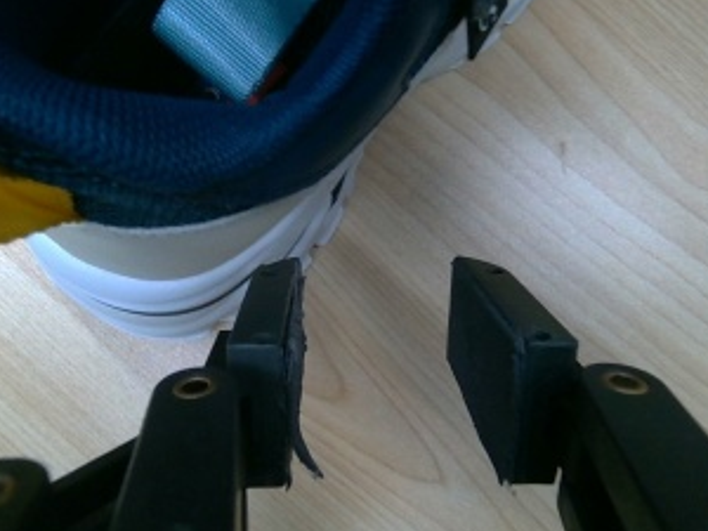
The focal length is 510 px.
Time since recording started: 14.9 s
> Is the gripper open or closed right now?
Open
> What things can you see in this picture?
A sneaker, gripper jaws, a wood-grain surface
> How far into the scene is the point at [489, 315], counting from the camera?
84 millimeters
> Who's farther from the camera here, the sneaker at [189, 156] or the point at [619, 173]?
the point at [619, 173]
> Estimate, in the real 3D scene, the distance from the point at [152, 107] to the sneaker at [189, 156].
7 millimeters
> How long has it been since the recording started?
It has been 14.9 seconds since the recording started.
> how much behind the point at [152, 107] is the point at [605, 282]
102 millimeters
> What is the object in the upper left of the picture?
A sneaker
